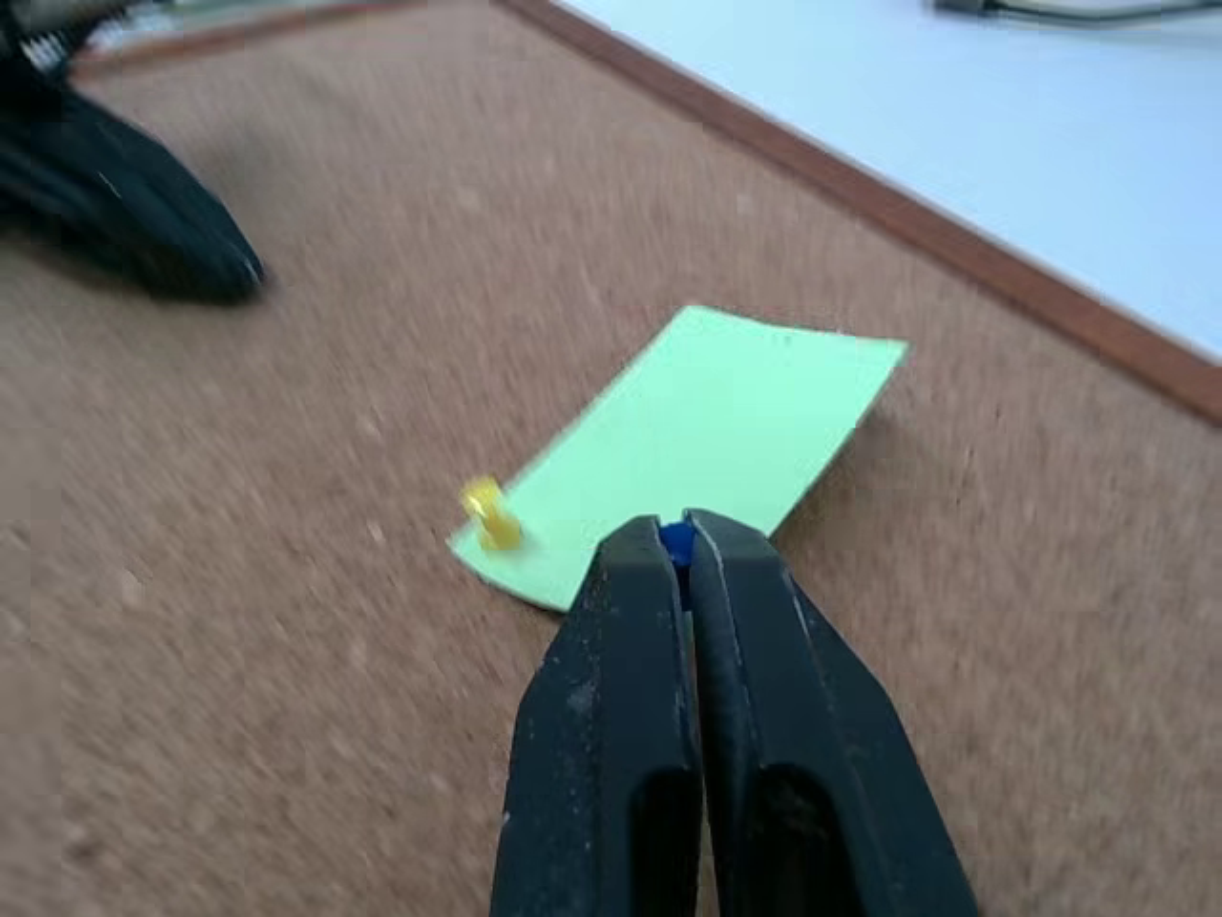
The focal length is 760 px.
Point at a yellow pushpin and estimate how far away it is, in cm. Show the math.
Location: (491, 518)
Opposite edges: (474, 479), (507, 548)
Size in pixels = √((507 − 474)² + (548 − 479)²) = 76 px
Real size ≈ 1.3 cm
Distance = focal length × real size / size in pixels = 760 × 1.3 / 76 = 13.0 cm
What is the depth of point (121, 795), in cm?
10.3
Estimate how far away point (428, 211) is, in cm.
19.6
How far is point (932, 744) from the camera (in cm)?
10.9
